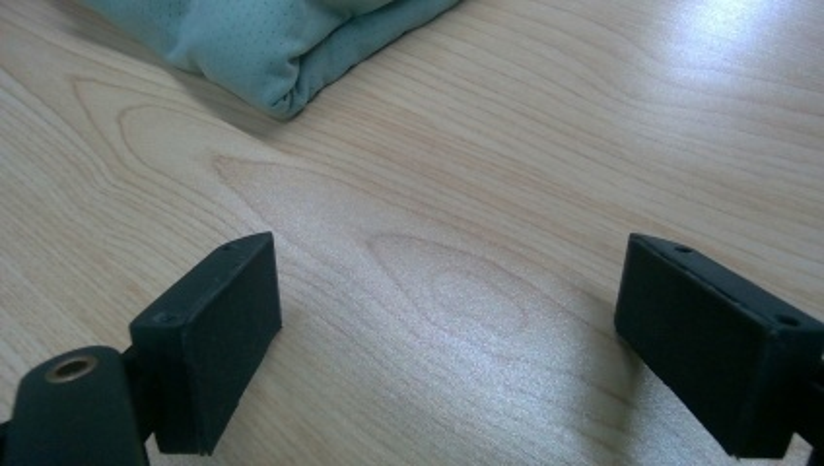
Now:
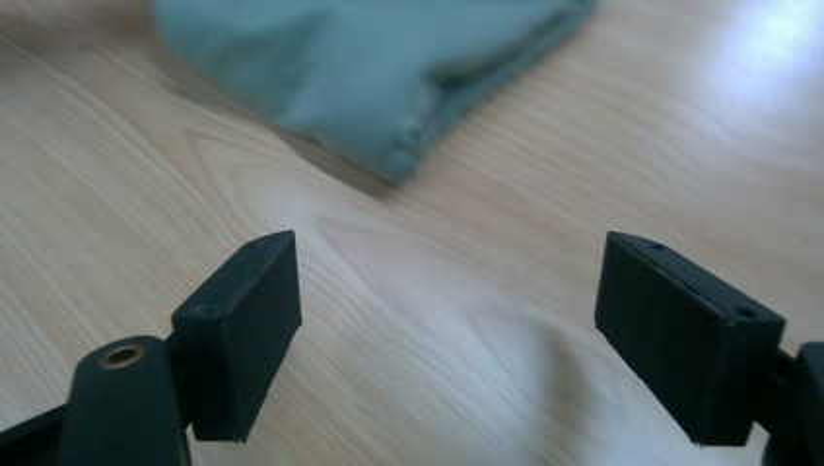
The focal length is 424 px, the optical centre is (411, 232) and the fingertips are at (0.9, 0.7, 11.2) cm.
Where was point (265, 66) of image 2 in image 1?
out of view
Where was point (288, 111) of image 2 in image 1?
[176, 44]
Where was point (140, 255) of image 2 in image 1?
[7, 204]
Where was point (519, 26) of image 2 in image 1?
out of view
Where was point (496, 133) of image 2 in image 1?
[409, 63]
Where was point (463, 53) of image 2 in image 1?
out of view
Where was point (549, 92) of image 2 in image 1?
[471, 25]
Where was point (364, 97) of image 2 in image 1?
[242, 17]
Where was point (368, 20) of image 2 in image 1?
out of view
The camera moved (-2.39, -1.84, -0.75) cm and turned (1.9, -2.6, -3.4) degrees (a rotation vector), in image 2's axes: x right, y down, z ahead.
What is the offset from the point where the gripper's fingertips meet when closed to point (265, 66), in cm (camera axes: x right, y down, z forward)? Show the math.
Same point in image 1: out of view, so can't triangulate
Depth: about 15.6 cm
Right of the camera = (x - centre x) * depth / focal length = (265 - 411) * 15.6 / 424 = -5.4 cm
Down from the camera = (y - centre y) * depth / focal length = (66 - 232) * 15.6 / 424 = -6.1 cm
From the fingertips = (right, down, depth) - fingertips = (-5.4, -6.1, 15.6) - (0.9, 0.7, 11.2) = (-6.3, -6.8, 4.4) cm
Between the fingers? no
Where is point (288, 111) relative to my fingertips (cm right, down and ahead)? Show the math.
Same point in image 1: (176, 44)
Lens distortion: small
Without the rotation = (176, 44) rotated by (-1.9, 2.6, 3.4) degrees = (214, 52)
Disparity in x = 214 - 288 = -74 px
Pixels from centre = 214 - 411 = -197 px
Depth = (focal length * move right - pixels from centre * move ahead) / disparity = (424 * (-2.39) - (-197) * (-0.75)) / (-74) = (-1013.36 - 147.75) / (-74) = -1161.11 / (-74) = 15.7 cm
Right of the camera = (x - centre x) * depth / focal length = (288 - 411) * 15.7 / 424 = -4.6 cm
Down from the camera = (y - centre y) * depth / focal length = (111 - 232) * 15.7 / 424 = -4.5 cm
From the fingertips = (right, down, depth) - fingertips = (-4.6, -4.5, 15.7) - (0.9, 0.7, 11.2) = (-5.5, -5.2, 4.5) cm
Between the fingers? no
